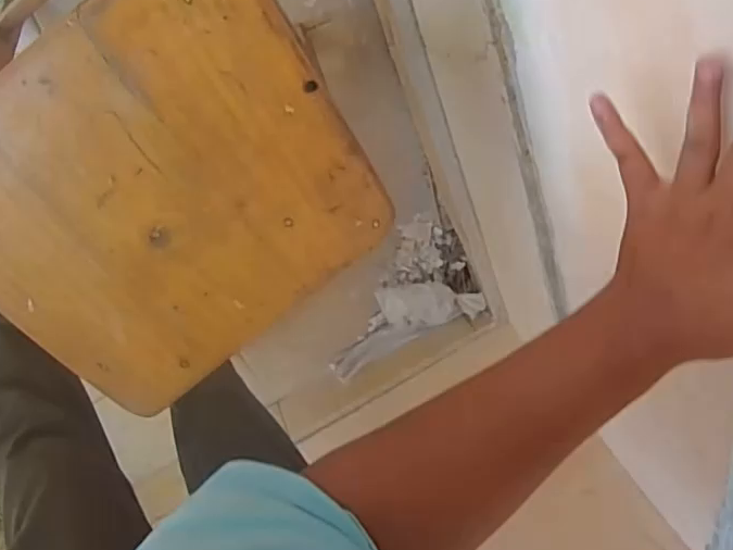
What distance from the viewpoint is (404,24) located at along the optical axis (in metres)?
0.830

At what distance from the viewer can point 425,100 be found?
926mm

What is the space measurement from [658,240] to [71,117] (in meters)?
0.356

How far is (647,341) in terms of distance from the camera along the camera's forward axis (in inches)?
12.47

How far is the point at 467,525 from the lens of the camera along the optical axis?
0.335 meters

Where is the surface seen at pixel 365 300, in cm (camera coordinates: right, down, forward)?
(-0.3, 4.5, 119.5)

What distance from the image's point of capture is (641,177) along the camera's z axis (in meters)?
0.339

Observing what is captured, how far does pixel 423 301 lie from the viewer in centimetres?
117.7

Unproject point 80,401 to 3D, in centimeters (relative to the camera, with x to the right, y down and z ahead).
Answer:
(-35.1, 14.4, 74.3)

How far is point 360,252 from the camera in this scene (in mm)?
519

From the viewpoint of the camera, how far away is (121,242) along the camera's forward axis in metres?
0.449

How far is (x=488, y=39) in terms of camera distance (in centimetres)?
60.5

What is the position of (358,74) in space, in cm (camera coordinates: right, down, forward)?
(-2.2, -28.9, 95.3)
